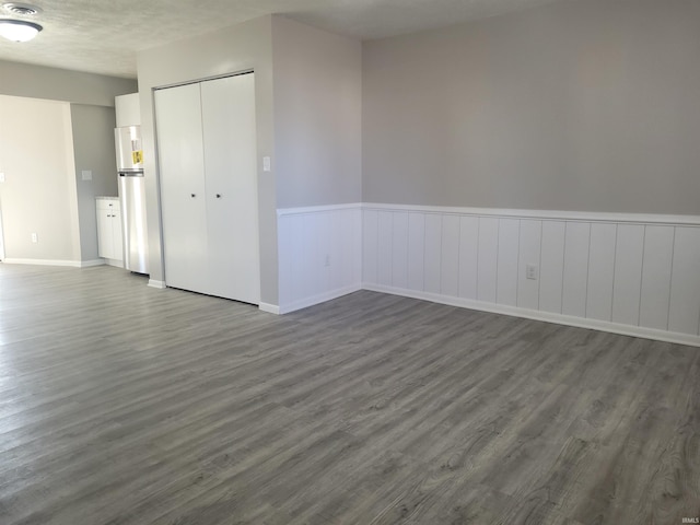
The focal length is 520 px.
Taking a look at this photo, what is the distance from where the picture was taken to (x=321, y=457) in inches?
87.8

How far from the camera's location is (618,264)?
3.84 metres

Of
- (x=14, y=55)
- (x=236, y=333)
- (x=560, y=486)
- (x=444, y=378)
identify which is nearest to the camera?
(x=560, y=486)

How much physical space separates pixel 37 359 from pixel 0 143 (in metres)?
4.67

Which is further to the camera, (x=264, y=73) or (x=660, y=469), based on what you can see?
(x=264, y=73)

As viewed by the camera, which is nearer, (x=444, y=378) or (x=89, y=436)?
(x=89, y=436)

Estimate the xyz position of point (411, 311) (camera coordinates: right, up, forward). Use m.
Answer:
(0.54, -0.42, 4.55)

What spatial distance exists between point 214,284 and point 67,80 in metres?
3.37

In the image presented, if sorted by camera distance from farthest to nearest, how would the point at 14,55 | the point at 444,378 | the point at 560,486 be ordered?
1. the point at 14,55
2. the point at 444,378
3. the point at 560,486

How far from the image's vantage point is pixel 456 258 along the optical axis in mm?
4676

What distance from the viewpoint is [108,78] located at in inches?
259

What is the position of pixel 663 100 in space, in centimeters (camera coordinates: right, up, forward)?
(212, 110, 354)

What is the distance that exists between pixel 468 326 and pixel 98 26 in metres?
3.89

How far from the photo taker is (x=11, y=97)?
6.43 metres

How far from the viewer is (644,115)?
142 inches

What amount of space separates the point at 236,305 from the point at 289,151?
4.79ft

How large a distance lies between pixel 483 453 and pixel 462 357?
1194mm

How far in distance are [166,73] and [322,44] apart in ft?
5.11

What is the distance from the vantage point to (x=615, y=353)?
3461 mm

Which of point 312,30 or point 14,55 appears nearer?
point 312,30

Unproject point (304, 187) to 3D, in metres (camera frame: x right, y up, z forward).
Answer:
(-0.40, 0.66, 4.59)

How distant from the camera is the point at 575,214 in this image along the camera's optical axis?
397 cm

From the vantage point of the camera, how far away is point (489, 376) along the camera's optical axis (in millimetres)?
3098
